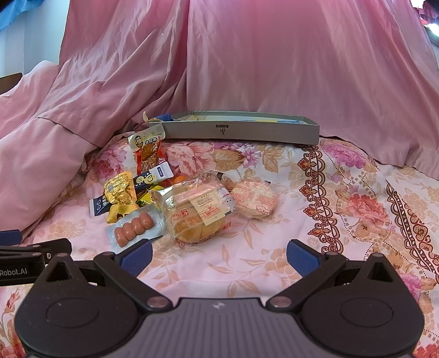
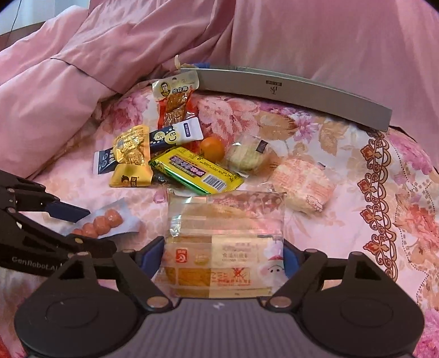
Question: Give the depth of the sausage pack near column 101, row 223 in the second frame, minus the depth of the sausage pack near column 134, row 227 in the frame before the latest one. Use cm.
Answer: -9.5 centimeters

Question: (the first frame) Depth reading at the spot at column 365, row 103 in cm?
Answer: 49.3 centimeters

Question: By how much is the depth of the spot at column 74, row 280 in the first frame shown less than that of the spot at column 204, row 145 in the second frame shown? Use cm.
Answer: 21.3 centimeters

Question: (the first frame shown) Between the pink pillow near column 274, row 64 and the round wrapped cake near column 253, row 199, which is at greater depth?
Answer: the pink pillow

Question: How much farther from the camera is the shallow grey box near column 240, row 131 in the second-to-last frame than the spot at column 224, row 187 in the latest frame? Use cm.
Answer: 14.2 centimeters

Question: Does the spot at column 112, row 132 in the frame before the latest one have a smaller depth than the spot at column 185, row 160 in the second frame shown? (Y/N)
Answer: N

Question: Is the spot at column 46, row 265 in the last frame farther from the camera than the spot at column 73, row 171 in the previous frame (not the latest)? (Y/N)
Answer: N

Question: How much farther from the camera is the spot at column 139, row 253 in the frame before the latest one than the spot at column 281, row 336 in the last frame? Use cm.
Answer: 6.1 centimeters

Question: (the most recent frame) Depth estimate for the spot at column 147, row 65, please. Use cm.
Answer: 36.6 centimeters

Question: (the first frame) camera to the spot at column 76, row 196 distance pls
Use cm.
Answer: 37.7 centimeters

